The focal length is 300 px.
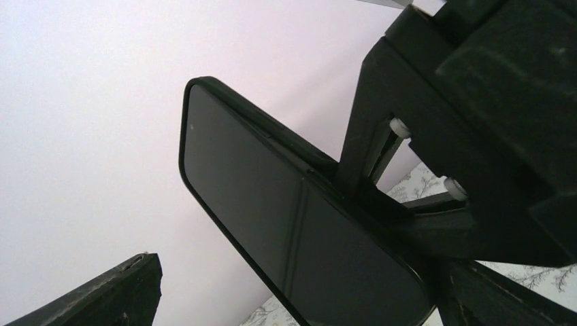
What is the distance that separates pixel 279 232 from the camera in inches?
5.12

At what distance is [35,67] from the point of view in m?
0.27

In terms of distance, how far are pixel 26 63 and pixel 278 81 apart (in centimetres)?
25.0

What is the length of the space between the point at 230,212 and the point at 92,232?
0.27 metres

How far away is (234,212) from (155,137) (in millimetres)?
223

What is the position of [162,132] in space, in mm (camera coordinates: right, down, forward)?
(-143, -33, 332)

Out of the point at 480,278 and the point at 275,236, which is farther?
the point at 275,236

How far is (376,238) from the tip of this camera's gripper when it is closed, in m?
0.03

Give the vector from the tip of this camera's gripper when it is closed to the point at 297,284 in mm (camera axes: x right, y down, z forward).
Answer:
(2, 20, 36)

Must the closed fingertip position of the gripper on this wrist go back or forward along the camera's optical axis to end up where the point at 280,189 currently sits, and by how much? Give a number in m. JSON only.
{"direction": "forward", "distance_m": 0.027}

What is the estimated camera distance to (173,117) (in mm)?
333

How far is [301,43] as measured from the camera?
14.68 inches

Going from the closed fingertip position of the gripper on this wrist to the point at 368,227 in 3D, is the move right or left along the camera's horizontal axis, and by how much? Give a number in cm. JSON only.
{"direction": "right", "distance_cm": 2.4}

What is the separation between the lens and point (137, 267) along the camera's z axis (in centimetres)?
8.2

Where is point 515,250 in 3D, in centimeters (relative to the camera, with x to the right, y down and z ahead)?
(5.1, 2.0, 6.6)

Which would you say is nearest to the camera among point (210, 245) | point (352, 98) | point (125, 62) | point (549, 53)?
point (549, 53)

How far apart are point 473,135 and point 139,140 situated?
334 millimetres

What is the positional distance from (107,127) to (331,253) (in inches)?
11.60

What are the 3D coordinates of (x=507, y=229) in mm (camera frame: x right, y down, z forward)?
(49, 15, 65)

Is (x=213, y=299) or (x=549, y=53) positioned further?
(x=213, y=299)

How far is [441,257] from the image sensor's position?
8.7 centimetres

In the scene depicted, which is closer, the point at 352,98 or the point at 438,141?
the point at 438,141

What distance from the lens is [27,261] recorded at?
31.2cm

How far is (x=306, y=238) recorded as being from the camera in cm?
11.8

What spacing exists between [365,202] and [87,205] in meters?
0.33

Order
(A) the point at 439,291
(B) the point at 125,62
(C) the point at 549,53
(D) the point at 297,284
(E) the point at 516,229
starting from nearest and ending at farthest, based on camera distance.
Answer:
(C) the point at 549,53 < (E) the point at 516,229 < (A) the point at 439,291 < (D) the point at 297,284 < (B) the point at 125,62

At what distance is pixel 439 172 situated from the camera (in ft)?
0.24
